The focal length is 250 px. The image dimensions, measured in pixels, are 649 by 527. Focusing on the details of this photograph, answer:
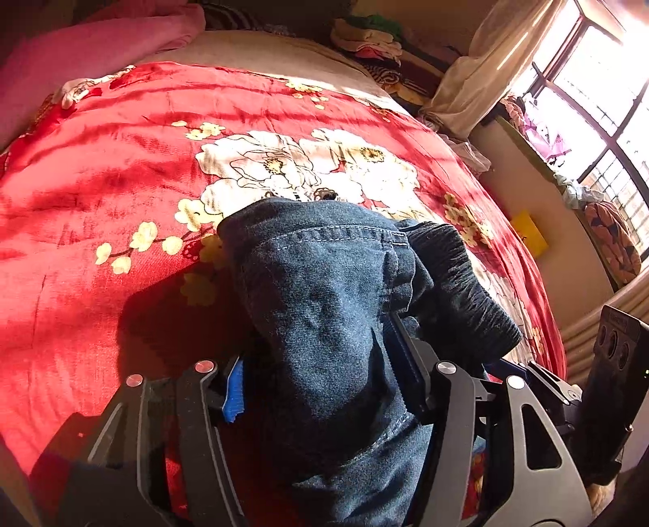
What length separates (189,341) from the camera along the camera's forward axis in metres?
0.12

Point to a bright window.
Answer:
(600, 93)

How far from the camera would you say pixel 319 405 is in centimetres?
7.7

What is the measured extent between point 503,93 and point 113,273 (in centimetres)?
194.3

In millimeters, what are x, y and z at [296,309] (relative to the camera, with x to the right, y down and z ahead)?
(-10, 18, 87)

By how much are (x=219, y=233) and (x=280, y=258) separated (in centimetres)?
4.3

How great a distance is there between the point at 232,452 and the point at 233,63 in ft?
2.27

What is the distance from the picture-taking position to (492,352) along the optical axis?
125 millimetres

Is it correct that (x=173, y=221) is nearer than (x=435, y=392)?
No

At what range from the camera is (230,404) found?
0.07m

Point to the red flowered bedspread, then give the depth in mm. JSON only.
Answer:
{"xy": [121, 182], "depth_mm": 146}

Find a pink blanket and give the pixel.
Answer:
(81, 52)

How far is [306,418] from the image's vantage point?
78 mm

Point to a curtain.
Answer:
(486, 64)

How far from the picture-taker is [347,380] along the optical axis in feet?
0.27

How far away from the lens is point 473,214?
343mm

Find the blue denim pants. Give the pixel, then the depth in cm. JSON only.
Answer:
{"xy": [324, 275], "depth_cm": 9.3}

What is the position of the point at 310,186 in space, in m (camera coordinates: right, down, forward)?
(-0.012, -0.068, 0.227)

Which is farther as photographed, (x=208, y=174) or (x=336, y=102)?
(x=336, y=102)

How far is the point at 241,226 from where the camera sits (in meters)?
0.11

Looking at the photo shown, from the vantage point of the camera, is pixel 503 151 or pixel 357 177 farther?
pixel 503 151

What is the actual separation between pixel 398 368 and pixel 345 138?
31.7 cm
